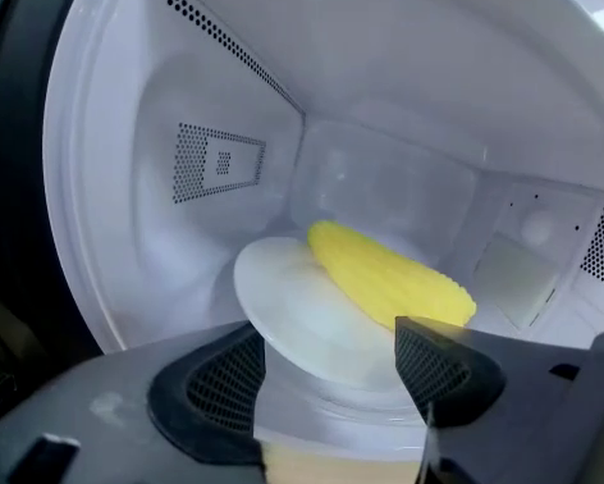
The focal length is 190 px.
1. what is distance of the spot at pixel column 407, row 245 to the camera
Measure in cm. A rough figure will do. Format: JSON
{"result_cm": 27}
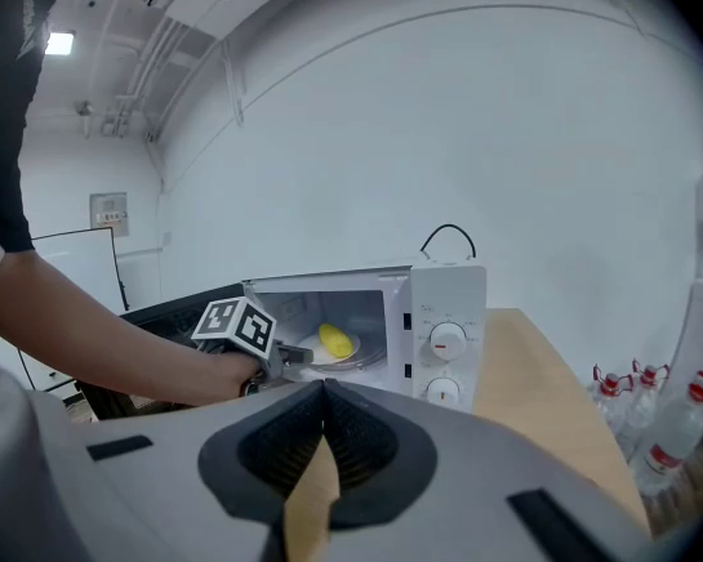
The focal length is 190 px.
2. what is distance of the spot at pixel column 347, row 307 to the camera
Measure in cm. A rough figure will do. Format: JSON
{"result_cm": 58}
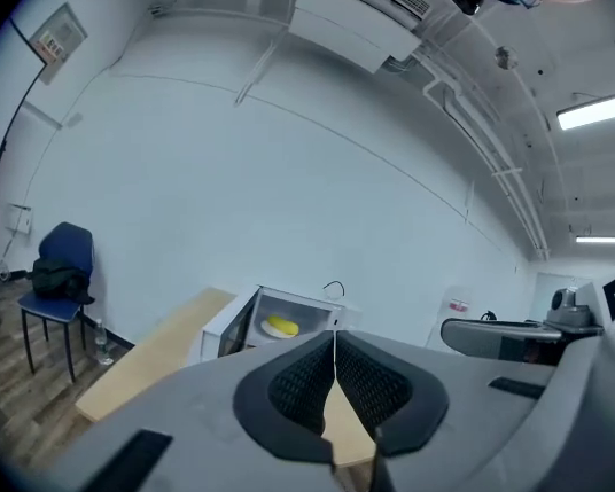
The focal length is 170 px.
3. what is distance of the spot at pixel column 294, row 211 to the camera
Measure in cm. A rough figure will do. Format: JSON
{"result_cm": 108}
